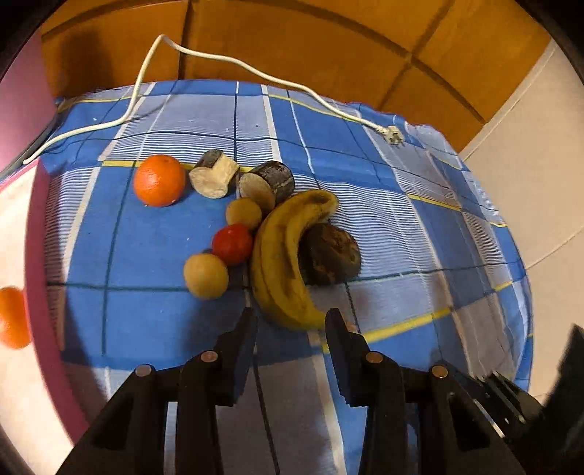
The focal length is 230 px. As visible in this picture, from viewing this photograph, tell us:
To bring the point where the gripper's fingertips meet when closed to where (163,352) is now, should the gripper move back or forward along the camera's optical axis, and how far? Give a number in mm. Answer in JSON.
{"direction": "back", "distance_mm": 26}

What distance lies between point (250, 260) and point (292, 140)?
0.524 ft

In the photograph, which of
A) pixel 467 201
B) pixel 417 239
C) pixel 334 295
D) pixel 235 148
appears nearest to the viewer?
pixel 334 295

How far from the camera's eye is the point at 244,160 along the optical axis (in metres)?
0.193

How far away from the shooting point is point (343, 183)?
0.222 meters

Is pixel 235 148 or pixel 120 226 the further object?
pixel 235 148

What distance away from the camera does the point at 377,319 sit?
16.2 cm

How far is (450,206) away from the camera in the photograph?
0.996ft

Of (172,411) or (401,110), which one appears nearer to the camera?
(172,411)

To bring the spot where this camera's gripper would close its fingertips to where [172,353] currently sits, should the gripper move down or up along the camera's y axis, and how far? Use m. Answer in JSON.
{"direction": "down", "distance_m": 0.022}

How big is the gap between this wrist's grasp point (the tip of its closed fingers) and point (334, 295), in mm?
44

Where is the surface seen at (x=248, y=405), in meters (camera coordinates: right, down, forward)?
(-0.024, 0.087, 0.106)

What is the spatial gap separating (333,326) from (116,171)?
20.1cm

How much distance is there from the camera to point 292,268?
0.132 m

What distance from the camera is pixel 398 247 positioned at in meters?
0.207

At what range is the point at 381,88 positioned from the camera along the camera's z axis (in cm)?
32.7

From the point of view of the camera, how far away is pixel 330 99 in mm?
326

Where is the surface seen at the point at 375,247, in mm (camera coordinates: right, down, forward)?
(78, -6, 196)

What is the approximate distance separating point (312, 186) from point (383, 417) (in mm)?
191

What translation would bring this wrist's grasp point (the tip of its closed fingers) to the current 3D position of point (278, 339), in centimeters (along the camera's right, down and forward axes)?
(-0.7, 1.8, 0.2)

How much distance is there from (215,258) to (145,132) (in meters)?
0.169

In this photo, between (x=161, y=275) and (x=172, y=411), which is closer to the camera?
(x=172, y=411)

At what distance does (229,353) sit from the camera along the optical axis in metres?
0.073

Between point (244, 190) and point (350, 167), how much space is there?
0.140m

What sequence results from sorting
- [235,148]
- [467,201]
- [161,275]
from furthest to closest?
[467,201] → [235,148] → [161,275]

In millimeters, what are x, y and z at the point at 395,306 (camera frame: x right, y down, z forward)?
(90, 44, 173)

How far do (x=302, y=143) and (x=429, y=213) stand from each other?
191 millimetres
